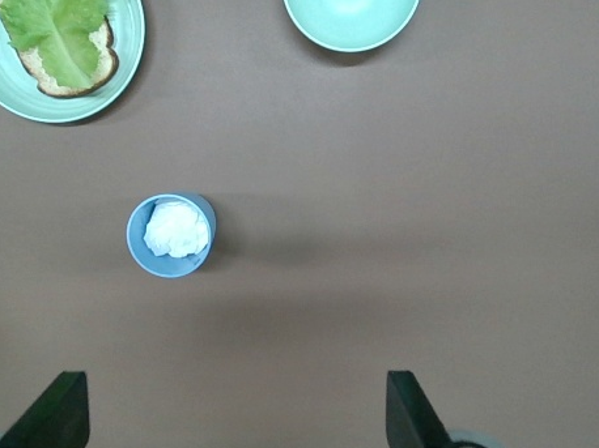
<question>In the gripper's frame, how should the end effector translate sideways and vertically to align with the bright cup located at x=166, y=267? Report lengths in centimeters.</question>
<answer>left by 9.3 cm / down by 4.2 cm</answer>
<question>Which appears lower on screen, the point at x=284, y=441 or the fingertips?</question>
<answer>the point at x=284, y=441</answer>
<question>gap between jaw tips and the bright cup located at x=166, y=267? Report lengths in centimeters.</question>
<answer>~34.8 cm</answer>
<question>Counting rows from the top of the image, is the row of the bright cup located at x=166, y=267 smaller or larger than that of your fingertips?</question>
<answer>smaller</answer>
